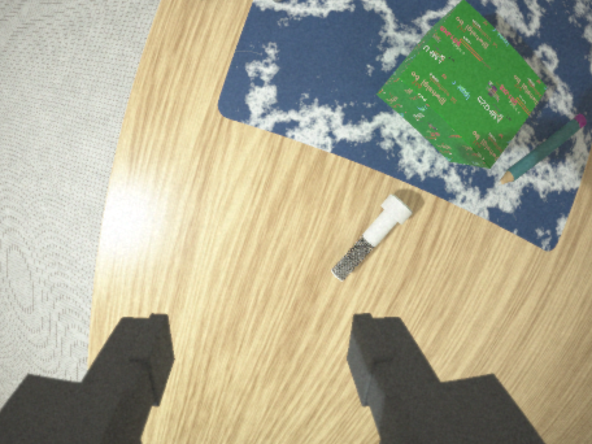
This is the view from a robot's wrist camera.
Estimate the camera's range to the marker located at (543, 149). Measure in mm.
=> Close to 268 millimeters.
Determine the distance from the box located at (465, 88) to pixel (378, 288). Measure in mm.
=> Just about 192 millimeters.
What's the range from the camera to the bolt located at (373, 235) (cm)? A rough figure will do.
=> Maybe 29 centimeters.
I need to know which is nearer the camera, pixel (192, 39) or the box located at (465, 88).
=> It's the box located at (465, 88).
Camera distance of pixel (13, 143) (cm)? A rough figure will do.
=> About 118 centimeters.
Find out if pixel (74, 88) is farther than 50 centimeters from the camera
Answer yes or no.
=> Yes
